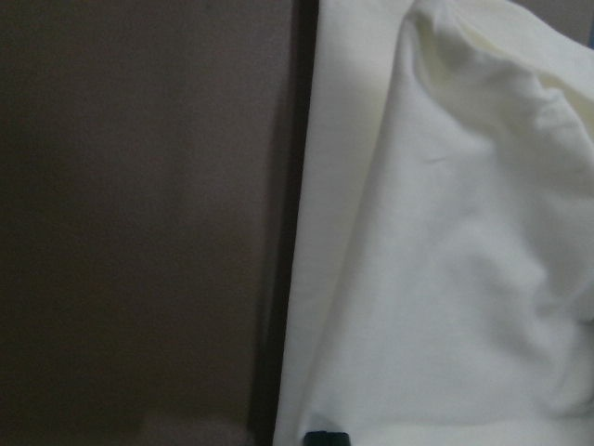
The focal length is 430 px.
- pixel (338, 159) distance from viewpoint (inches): 6.3
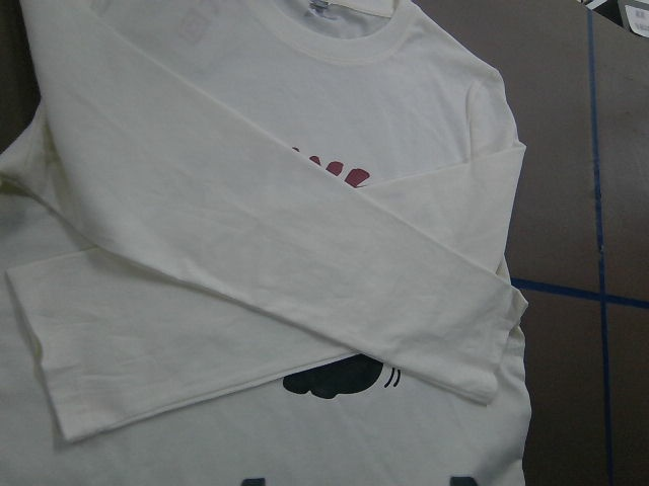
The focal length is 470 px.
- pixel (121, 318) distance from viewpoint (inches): 12.5
